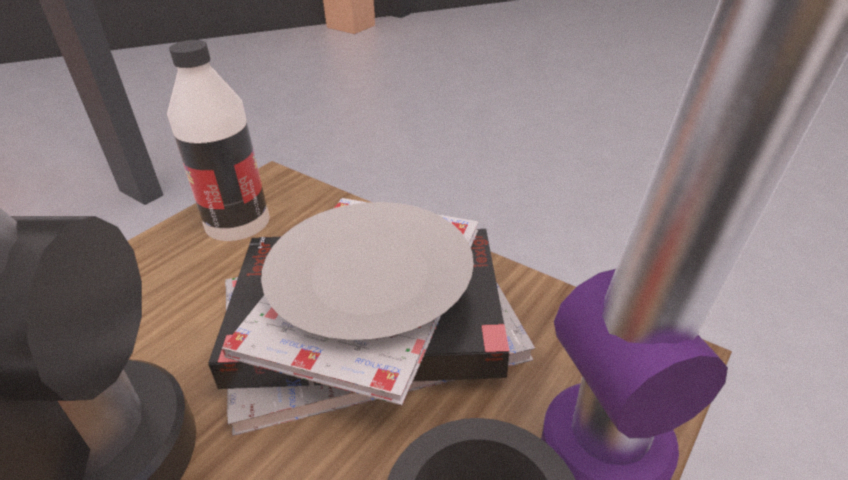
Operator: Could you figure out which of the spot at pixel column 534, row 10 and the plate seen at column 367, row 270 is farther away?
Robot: the spot at pixel column 534, row 10
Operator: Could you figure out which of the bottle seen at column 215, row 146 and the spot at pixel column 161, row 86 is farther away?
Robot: the spot at pixel column 161, row 86
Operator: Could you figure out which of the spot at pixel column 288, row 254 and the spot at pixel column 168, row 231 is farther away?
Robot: the spot at pixel column 168, row 231
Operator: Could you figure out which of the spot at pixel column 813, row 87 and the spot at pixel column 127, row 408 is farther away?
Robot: the spot at pixel column 127, row 408
